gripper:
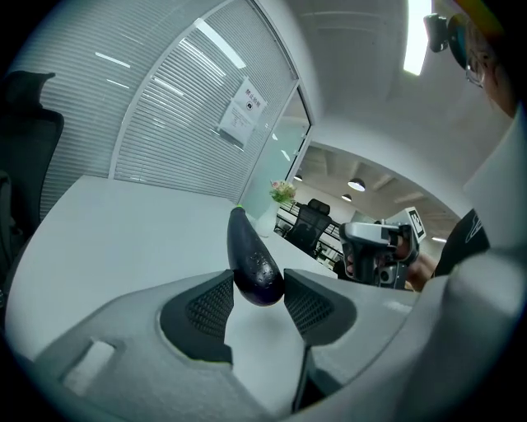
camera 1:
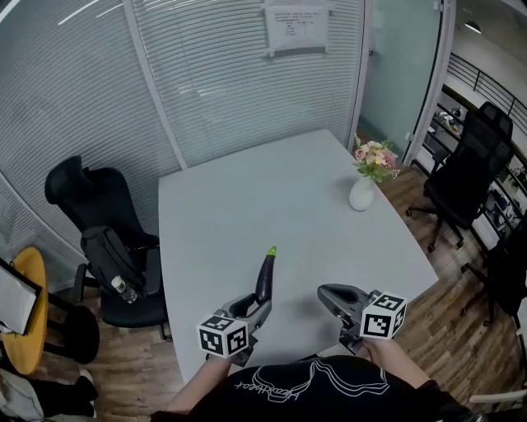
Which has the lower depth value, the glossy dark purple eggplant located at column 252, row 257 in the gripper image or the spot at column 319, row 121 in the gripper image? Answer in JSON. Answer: {"result": "glossy dark purple eggplant located at column 252, row 257 in the gripper image"}
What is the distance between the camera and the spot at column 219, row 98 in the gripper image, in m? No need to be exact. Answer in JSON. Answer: {"result_m": 0.7}
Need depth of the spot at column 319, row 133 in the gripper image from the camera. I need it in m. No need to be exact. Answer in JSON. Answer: {"result_m": 2.0}
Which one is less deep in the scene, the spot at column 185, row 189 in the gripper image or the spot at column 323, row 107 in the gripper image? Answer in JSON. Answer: {"result": "spot at column 185, row 189 in the gripper image"}
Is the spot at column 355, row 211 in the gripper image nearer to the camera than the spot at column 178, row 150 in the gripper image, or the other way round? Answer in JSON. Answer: {"result": "spot at column 178, row 150 in the gripper image"}
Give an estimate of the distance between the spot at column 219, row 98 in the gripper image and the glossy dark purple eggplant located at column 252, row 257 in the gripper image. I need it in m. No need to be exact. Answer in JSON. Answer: {"result_m": 1.0}
